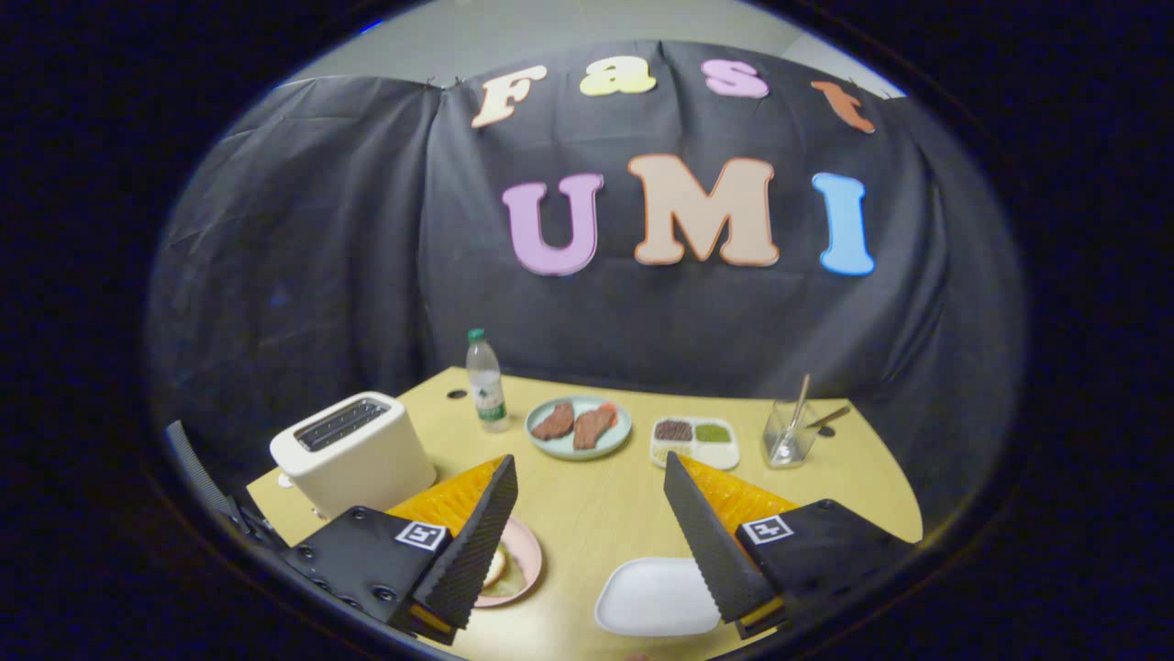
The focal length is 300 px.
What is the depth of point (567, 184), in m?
0.696
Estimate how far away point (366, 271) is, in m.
0.742
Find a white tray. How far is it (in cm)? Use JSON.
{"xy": [719, 455], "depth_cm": 46.7}
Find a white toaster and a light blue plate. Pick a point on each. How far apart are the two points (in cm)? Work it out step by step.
White toaster: at (381, 469), depth ≈ 28.2 cm
Light blue plate: at (560, 446), depth ≈ 53.1 cm
Offset in the image plane ≈ 21.6 cm
Depth offset = 53.1 - 28.2 = 24.9 cm
Total distance = sqrt(offset in the image plane^2 + depth offset^2) = sqrt(21.6^2 + 24.9^2) = 33.0 cm
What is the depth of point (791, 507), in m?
0.075
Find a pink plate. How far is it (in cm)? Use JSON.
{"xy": [519, 540], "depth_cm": 28.7}
